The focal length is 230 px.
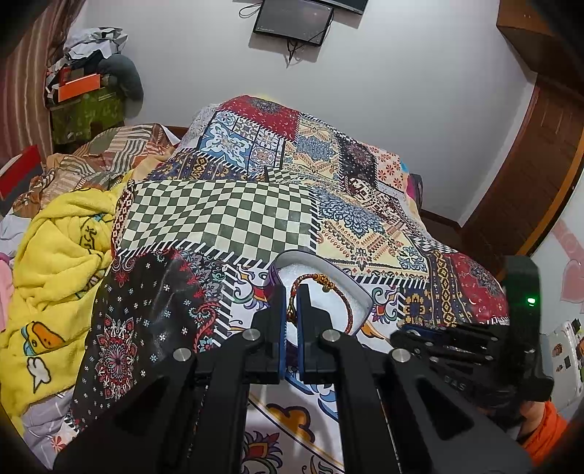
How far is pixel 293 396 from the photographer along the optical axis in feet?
0.431

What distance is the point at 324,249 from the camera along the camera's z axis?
25.7cm

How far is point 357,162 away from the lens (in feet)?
2.163

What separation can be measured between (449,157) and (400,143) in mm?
512

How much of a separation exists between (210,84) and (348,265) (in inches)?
55.98

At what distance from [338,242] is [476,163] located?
6.848 ft

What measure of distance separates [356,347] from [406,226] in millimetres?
564

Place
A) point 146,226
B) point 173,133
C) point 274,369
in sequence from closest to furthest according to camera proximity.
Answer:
1. point 274,369
2. point 146,226
3. point 173,133

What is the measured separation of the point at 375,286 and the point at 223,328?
0.173m

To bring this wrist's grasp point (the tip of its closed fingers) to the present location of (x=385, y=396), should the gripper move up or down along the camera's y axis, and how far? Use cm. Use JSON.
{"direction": "down", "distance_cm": 2.3}

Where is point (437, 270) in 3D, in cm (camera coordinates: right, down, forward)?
(22.2, 5.5, 28.9)

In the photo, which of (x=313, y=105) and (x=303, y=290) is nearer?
(x=303, y=290)

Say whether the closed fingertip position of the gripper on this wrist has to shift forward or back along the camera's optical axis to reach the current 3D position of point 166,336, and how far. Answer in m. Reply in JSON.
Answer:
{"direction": "forward", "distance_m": 0.020}

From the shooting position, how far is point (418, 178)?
1460mm

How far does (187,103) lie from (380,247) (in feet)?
4.885

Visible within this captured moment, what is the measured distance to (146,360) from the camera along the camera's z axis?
0.436 feet

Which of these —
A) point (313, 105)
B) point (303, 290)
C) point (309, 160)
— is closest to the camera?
point (303, 290)

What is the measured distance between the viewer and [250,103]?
1.966ft

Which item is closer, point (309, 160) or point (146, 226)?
point (146, 226)

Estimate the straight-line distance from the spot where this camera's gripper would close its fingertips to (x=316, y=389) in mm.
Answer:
86

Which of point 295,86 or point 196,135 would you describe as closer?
point 196,135

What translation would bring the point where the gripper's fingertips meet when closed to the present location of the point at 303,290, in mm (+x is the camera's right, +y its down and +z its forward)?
(6, -5, -13)

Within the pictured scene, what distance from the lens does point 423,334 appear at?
0.189 m

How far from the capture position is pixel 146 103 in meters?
1.106

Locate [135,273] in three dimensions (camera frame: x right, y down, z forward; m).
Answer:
(-0.166, 0.040, 0.192)

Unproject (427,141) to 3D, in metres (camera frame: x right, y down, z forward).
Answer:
(1.013, -0.708, 1.362)

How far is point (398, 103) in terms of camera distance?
119.6 cm
